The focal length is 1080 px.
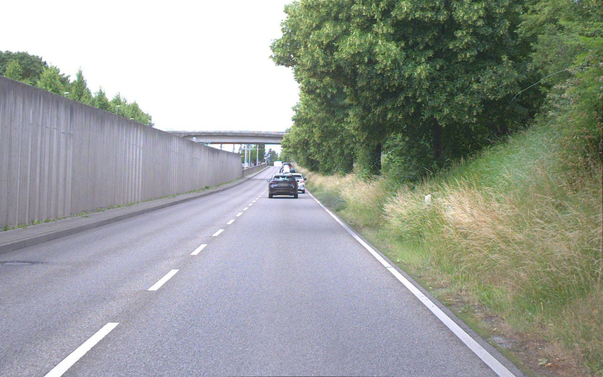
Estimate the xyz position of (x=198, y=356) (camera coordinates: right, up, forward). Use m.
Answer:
(-0.85, -1.42, 8.98)

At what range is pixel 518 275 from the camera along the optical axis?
13436 mm

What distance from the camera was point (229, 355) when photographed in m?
9.02

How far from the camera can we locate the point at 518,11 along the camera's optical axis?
26.3 meters

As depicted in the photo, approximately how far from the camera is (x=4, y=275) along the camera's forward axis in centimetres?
1571

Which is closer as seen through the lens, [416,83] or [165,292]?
[165,292]

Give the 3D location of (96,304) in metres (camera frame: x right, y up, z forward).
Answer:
(-2.35, -1.38, 12.45)

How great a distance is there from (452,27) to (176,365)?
70.9ft

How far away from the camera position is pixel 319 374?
27.1ft

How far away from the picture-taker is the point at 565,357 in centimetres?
894

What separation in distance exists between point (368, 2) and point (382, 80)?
2.06 m

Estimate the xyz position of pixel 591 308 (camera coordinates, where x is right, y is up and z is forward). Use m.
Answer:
(2.65, -1.12, 9.78)

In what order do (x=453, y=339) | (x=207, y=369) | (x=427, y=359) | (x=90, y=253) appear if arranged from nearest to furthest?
(x=207, y=369)
(x=427, y=359)
(x=453, y=339)
(x=90, y=253)

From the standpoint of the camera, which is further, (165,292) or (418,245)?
(418,245)

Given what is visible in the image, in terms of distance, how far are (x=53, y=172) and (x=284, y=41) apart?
7.02 meters

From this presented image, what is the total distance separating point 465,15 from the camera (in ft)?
85.5

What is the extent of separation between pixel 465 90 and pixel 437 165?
2.68 m

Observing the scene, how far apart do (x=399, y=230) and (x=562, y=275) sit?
42.0 ft

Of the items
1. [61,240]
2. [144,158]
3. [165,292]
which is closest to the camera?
[165,292]

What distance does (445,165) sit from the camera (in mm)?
27759

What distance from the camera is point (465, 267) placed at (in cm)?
1644

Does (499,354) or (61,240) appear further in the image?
(61,240)

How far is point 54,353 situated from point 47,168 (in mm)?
18099
